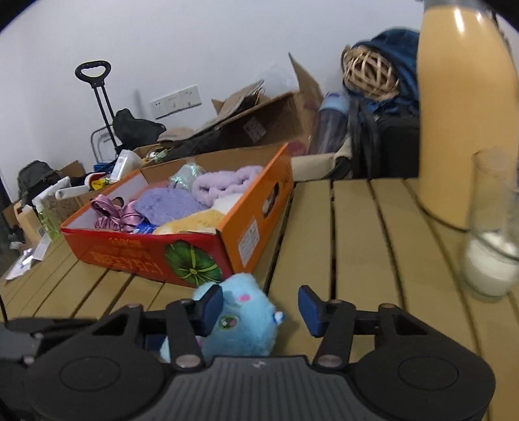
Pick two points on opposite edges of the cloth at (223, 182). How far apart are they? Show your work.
Real span ≈ 9.7 cm
Opposite edges: (193, 196), (262, 166)
Span in the image = √((262 − 193)² + (196 − 166)²) = 75 px
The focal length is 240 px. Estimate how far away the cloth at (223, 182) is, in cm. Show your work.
Distance = focal length × real span ÷ span in the image = 240 × 9.7 ÷ 75 = 31.0 cm
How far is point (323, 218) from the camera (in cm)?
28.0
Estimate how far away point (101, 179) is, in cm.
46.5
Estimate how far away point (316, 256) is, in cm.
23.0
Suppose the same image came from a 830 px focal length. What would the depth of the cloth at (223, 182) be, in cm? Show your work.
Distance = focal length × real span ÷ span in the image = 830 × 9.7 ÷ 75 = 107.3 cm
